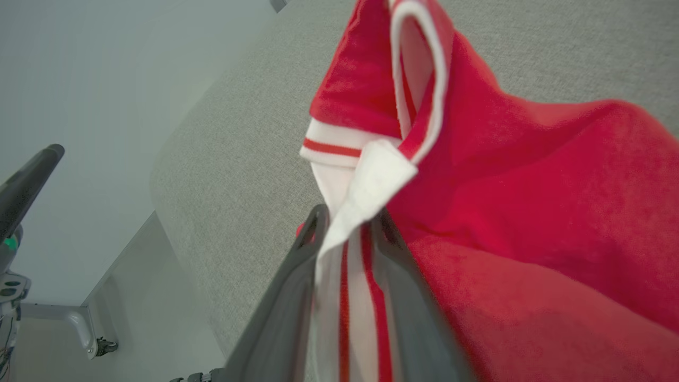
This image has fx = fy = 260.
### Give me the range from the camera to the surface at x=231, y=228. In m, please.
0.26 metres.

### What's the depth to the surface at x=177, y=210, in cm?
32 centimetres.

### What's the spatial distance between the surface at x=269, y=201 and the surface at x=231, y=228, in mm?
54 millimetres.

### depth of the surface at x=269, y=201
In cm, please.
25 centimetres.

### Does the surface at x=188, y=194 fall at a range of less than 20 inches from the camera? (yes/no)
Yes.

